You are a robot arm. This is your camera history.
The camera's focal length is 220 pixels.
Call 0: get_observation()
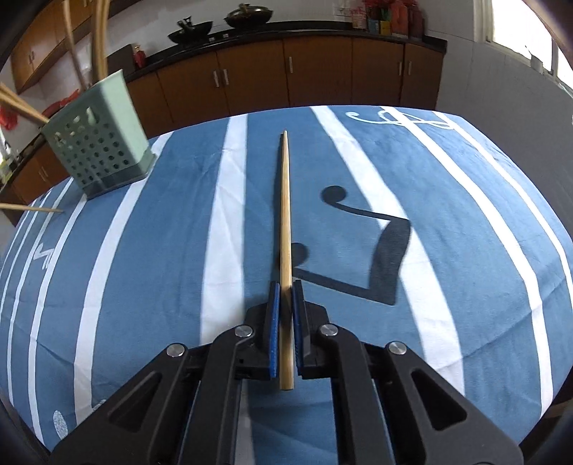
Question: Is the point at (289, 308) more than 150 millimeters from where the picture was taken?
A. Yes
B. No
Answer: B

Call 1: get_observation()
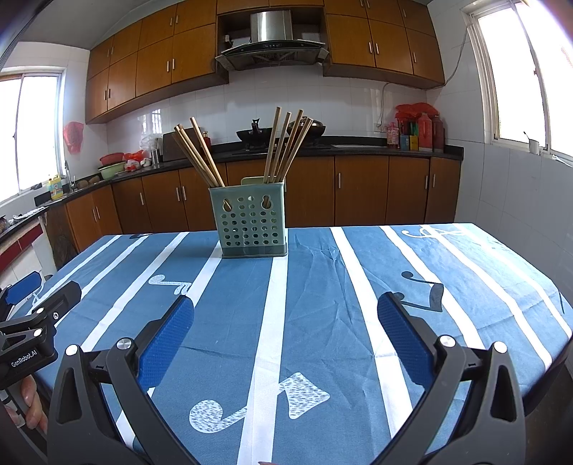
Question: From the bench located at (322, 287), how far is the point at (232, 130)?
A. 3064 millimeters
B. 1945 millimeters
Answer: B

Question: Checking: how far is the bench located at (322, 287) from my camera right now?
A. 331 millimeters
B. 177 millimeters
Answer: A

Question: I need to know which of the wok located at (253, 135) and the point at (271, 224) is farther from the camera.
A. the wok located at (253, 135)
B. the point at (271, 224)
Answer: A

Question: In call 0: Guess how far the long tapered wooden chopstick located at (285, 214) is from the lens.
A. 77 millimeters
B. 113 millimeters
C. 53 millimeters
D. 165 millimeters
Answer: D

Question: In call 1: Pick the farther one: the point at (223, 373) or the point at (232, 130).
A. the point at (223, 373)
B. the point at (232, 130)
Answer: B

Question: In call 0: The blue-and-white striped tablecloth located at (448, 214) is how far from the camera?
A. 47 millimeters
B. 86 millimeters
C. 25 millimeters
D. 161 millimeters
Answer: D

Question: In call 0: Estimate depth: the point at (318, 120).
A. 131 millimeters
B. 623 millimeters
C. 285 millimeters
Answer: C

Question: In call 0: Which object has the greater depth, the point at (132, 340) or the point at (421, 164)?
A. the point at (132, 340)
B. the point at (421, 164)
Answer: B

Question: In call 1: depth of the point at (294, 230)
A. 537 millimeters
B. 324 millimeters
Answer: A

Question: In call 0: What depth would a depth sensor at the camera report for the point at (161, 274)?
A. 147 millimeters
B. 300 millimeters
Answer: A

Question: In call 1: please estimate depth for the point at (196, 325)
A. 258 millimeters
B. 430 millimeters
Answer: A

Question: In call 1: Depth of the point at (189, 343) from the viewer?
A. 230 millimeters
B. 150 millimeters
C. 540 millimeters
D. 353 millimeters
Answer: A

